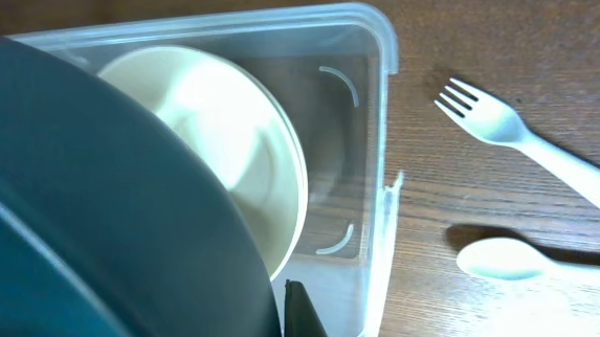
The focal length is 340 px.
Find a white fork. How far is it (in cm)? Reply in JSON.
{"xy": [480, 112], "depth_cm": 21.7}
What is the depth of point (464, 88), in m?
0.22
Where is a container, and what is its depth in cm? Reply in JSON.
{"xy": [316, 49], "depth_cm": 24.3}
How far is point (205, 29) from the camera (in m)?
0.17
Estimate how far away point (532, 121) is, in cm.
21.2
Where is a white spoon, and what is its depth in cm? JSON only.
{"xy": [503, 259], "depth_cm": 23.1}
